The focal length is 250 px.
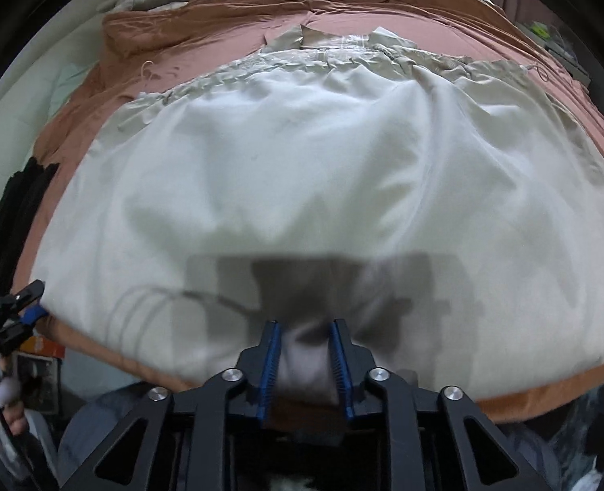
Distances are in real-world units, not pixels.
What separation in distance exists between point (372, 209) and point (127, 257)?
6.35 inches

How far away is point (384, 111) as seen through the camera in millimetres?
162

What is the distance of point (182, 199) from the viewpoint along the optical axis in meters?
0.154

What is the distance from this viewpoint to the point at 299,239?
118mm

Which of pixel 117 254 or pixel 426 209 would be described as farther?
pixel 117 254

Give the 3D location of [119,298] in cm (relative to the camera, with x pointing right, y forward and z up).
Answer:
(-11.5, 12.4, -3.1)

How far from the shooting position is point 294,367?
0.097 meters

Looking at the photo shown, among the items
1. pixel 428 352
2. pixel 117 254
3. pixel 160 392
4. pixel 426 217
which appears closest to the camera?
pixel 160 392

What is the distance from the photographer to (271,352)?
0.086 metres

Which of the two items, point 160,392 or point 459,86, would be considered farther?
point 459,86

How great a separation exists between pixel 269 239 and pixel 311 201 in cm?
2.9

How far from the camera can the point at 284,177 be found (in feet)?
0.470

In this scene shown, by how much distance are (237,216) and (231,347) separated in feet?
0.230

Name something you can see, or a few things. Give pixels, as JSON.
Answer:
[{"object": "dark garment", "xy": [15, 213]}, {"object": "brown cover", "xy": [160, 40]}, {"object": "orange box", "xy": [43, 346]}]

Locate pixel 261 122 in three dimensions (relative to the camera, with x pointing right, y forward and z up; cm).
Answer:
(-3.1, 17.6, 9.6)

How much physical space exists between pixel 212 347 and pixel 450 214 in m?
0.136

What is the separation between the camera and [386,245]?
0.110 m

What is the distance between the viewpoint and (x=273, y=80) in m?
0.214
